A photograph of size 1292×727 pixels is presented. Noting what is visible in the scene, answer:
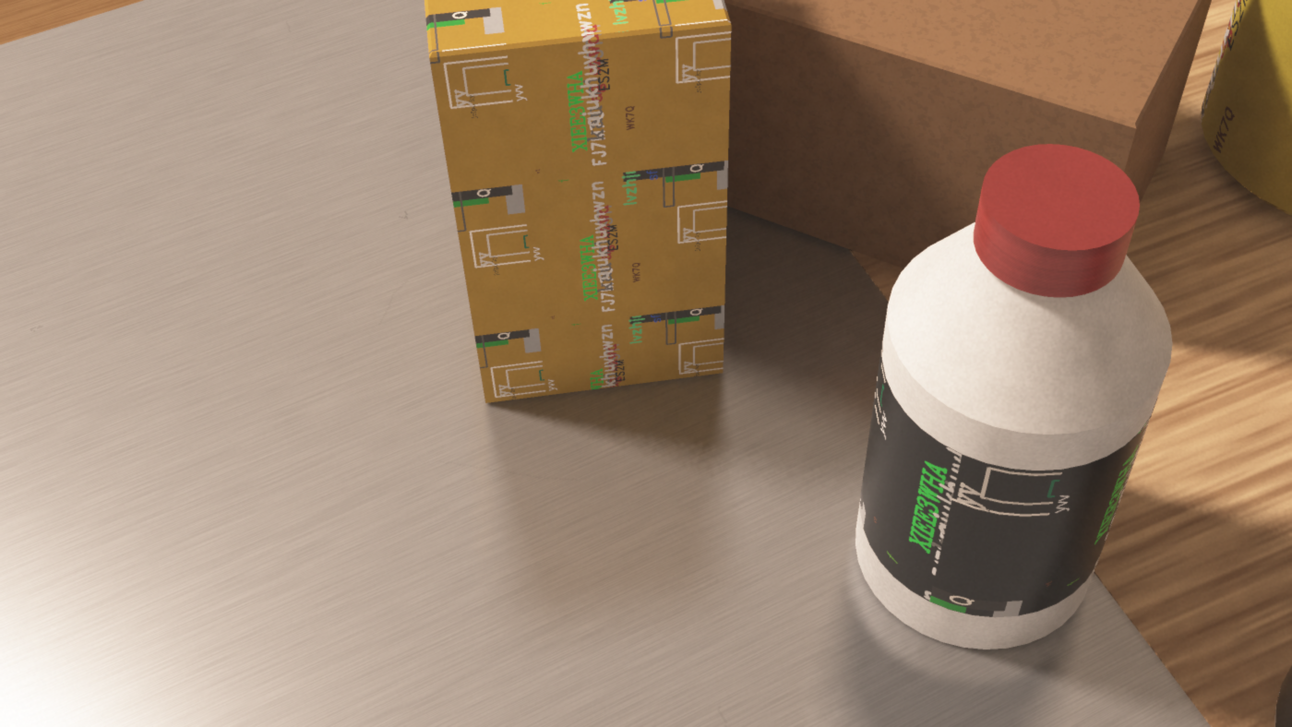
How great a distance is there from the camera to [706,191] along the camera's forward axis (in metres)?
0.376

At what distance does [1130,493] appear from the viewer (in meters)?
0.400

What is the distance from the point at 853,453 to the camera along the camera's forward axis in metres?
0.411

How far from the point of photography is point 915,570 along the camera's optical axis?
0.358 metres

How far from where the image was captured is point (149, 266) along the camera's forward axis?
18.25 inches

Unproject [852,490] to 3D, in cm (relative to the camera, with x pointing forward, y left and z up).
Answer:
(40.4, -5.4, -3.3)

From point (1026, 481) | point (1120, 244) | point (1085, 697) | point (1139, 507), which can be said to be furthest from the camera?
point (1139, 507)

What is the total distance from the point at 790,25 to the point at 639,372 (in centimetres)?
10.2

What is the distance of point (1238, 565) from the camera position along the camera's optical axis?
15.17 inches

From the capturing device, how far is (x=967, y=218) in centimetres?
42.7

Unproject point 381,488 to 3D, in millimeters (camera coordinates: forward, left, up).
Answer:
(408, 70, -33)

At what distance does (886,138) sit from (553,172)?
0.107 meters

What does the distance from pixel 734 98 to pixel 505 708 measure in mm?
184

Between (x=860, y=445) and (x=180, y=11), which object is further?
(x=180, y=11)

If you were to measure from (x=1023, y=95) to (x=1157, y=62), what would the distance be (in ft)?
0.123

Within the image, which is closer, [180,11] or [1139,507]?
[1139,507]

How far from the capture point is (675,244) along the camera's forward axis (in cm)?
38.8

